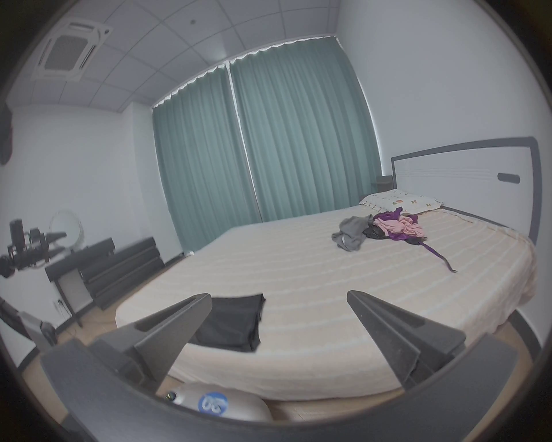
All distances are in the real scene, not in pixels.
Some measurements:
Measure how far the spot at (218, 210) and the spot at (301, 308) are from each other. Tell me briefly. Answer: 2.01 meters or so.
Measure how far the spot at (314, 111) and the spot at (246, 137) are from each other. Tell me briefly. Answer: 0.93 meters or so.
Measure how far the spot at (201, 254) and the spot at (169, 156) are from each other. Tell me briefly. Answer: 2.05 meters or so.
At what distance from the camera does the spot at (301, 308) appear? Tell me briefly. Answer: Estimated at 0.41 meters.
